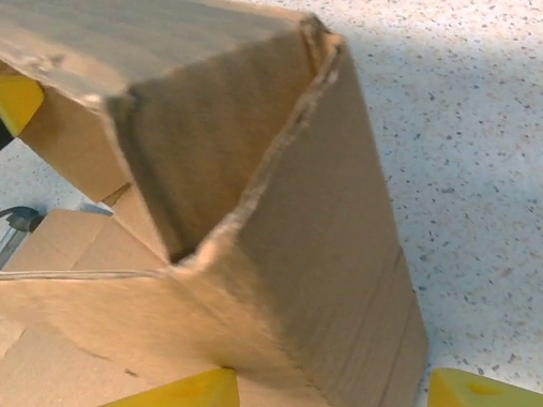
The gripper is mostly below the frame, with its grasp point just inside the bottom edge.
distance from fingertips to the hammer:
40 cm
